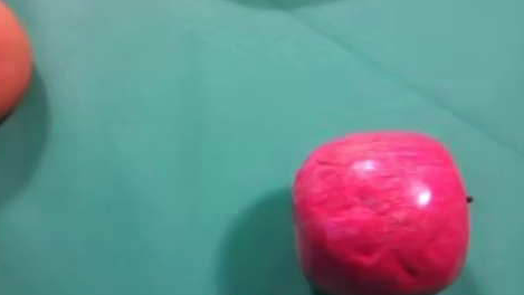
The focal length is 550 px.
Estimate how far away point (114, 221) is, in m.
0.29
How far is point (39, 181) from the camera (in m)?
0.30
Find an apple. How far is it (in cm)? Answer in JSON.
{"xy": [380, 200], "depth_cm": 20.9}
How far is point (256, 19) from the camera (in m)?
0.32
